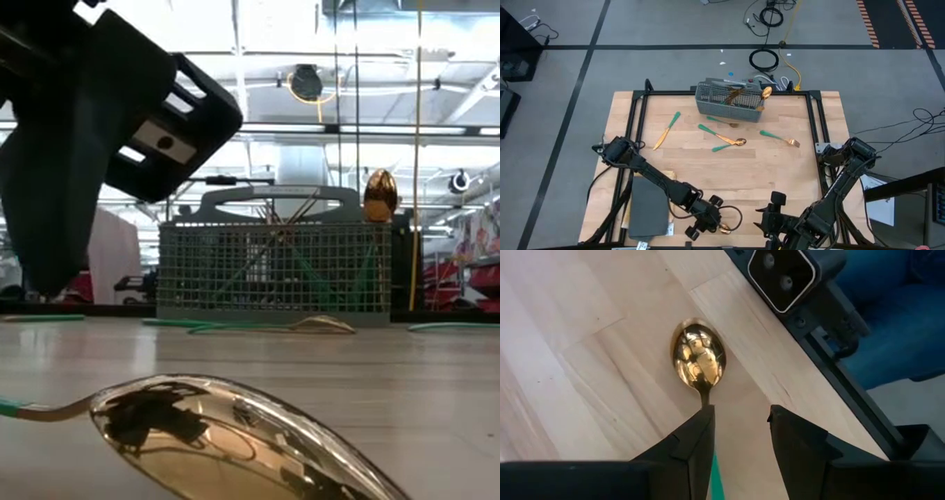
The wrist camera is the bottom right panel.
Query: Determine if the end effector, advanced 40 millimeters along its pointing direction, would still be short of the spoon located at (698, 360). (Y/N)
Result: N
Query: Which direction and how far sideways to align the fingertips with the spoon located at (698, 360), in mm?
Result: left 25 millimeters
